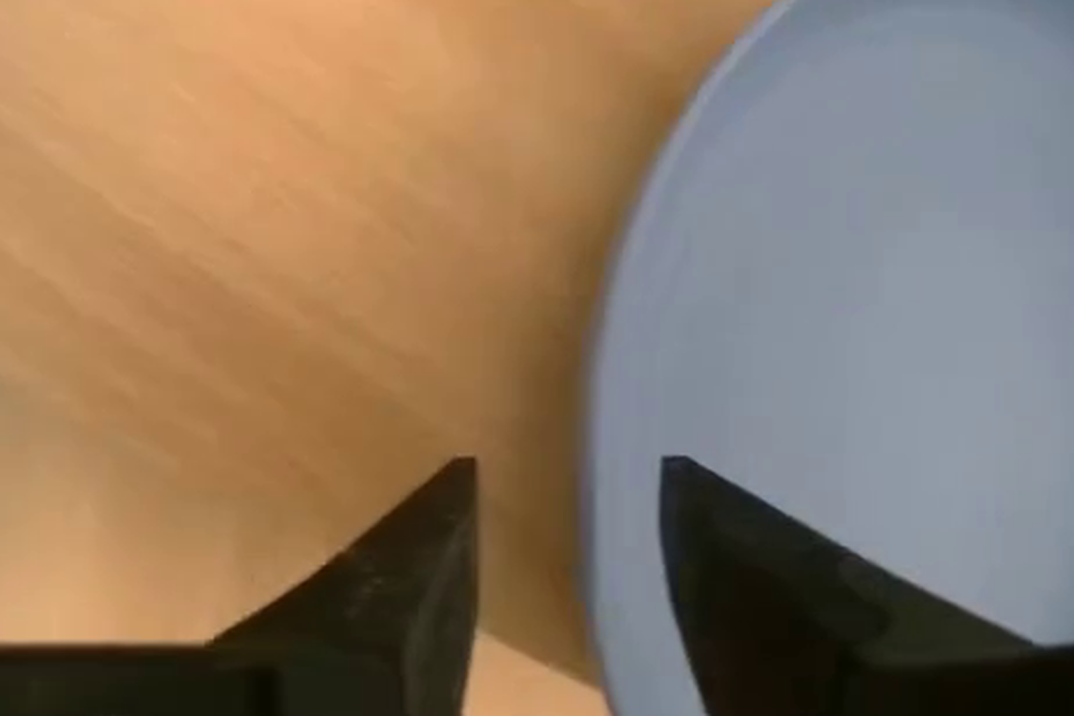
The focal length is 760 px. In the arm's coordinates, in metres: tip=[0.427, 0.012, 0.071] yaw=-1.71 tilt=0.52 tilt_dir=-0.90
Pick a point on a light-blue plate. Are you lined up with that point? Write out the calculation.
Light-blue plate: pixel (926, 326)
Spot straight below the gripper: (506, 455)
Offset right in the picture: about 0.103 m
Offset up in the picture: about 0.026 m
Picture right, in the arm's axes = (cos(yaw), sin(yaw)) = (cos(-1.71), sin(-1.71)) = (-0.139, -0.990)
Picture up, in the arm's axes = (-sin(yaw), cos(yaw)) = (0.990, -0.139)
Move = offset right * picture right + offset up * picture up = 0.103 * (-0.139, -0.990) + 0.026 * (0.990, -0.139) = (0.011, -0.106) m
New position = tip + move = (0.427, 0.012) + (0.011, -0.106) = (0.438, -0.094) m
Length of the move = sqrt(0.011^2 + (-0.106)^2) = 0.107 m
Lined up (within 0.02 m)? 0.107 >= 0.02, so no
